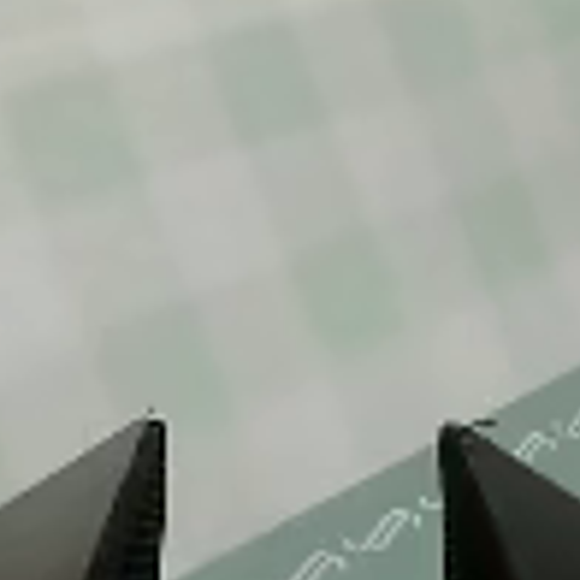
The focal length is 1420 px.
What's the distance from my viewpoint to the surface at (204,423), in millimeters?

438 millimeters

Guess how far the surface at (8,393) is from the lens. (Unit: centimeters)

40.7 centimeters

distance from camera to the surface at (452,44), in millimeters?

510 millimeters

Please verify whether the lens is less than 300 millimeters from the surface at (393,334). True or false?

false

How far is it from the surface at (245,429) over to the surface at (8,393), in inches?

3.0 inches

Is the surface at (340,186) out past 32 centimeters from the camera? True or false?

true

